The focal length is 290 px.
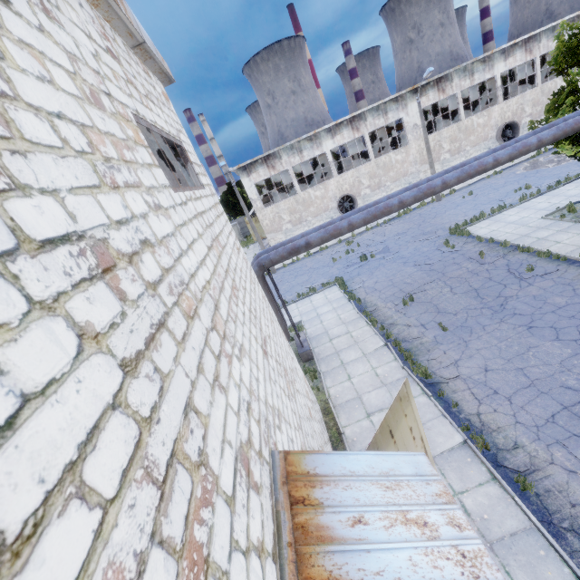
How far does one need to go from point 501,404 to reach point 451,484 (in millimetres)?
2838

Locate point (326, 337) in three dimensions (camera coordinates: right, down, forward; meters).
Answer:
(1.87, 2.42, 14.74)

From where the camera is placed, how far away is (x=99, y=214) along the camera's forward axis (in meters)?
1.96

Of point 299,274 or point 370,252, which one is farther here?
point 299,274

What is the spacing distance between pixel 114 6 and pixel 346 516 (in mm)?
7059

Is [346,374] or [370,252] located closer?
[346,374]

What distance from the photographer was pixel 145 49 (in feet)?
17.9

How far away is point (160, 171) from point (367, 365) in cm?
1046

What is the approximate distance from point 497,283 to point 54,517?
52.3ft

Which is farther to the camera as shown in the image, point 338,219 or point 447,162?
point 447,162

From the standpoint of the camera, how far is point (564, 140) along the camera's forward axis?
542 inches

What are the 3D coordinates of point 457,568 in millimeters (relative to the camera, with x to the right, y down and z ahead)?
(1439, 2399, 2496)

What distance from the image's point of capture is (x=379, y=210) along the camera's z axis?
11.7 metres

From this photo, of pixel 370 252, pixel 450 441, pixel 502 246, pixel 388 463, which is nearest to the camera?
pixel 388 463

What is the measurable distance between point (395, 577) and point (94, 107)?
15.7ft

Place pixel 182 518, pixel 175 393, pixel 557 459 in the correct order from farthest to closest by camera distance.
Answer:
1. pixel 557 459
2. pixel 175 393
3. pixel 182 518

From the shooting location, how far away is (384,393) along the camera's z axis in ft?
33.5

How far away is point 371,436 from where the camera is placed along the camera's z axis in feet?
29.6

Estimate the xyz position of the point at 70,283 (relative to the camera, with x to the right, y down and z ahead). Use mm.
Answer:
(-1094, -34, 1443)

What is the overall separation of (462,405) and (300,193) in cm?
2524

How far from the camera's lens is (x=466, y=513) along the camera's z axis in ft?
21.3

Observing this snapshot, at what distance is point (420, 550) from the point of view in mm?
2586

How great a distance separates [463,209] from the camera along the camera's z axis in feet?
74.7
